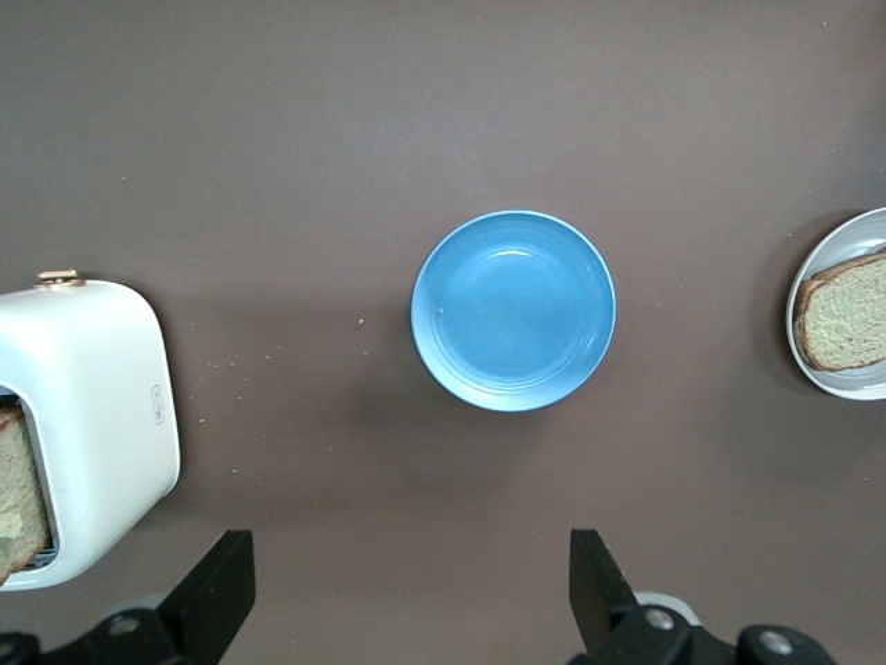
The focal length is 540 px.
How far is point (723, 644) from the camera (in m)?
0.10
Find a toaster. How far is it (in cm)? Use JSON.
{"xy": [85, 366], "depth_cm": 40.6}
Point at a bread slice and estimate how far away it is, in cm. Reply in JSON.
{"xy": [841, 304], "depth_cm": 52.9}
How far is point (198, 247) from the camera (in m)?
0.52
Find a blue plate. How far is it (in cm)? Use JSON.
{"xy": [515, 291], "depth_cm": 53.0}
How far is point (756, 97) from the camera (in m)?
0.50
